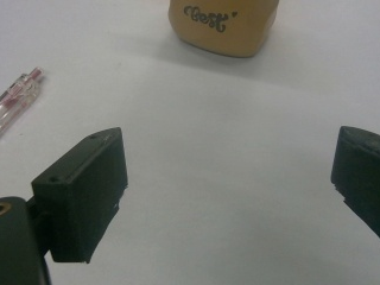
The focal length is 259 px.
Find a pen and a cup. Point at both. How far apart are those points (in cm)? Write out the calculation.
Pen: at (1, 110), depth ~ 16.6 cm
Cup: at (225, 24), depth ~ 17.5 cm
Gap across the image ~ 15.7 cm
Depth gap = 17.5 - 16.6 = 0.9 cm
Straight-line distance = sqrt(gap across the image**2 + depth gap**2) = sqrt(15.7**2 + 0.9**2) = 15.7 cm
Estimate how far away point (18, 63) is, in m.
0.199
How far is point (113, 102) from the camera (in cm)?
17.9
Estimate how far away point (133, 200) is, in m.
0.142
